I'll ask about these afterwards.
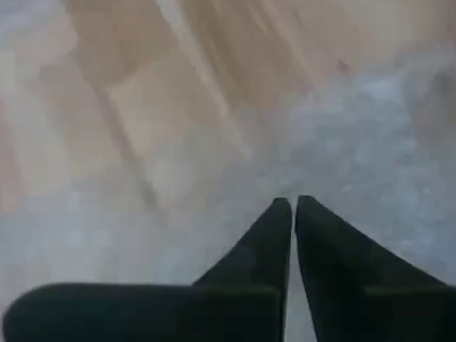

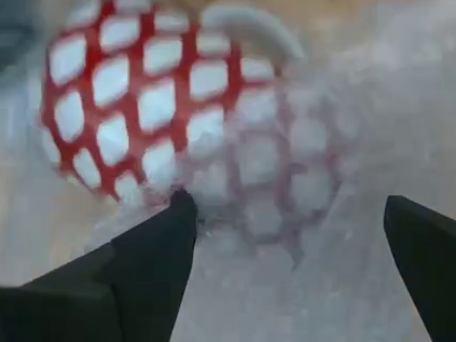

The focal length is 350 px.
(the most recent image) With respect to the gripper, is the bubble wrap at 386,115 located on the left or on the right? Right
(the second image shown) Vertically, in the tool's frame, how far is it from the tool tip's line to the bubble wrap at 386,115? 0.011 metres up
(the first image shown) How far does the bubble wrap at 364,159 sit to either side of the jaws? 0.035 metres right
